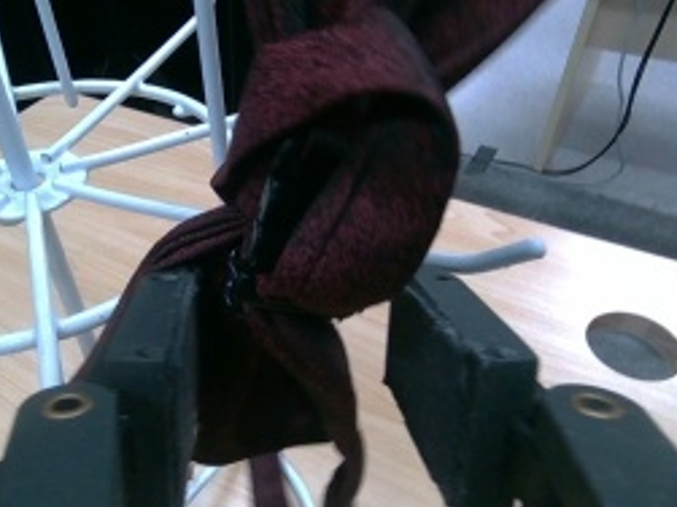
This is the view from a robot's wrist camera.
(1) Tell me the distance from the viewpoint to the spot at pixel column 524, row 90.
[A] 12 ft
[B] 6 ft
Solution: [B] 6 ft
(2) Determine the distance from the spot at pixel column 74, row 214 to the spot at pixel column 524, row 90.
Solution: 6 ft
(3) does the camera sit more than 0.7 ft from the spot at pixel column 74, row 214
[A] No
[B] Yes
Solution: [B] Yes
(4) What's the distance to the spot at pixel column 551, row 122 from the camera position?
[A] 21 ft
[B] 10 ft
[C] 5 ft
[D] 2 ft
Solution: [C] 5 ft
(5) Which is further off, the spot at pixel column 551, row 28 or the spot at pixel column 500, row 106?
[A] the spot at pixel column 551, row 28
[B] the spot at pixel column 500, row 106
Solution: [A] the spot at pixel column 551, row 28
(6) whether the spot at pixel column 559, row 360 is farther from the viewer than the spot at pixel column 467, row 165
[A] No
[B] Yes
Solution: [A] No
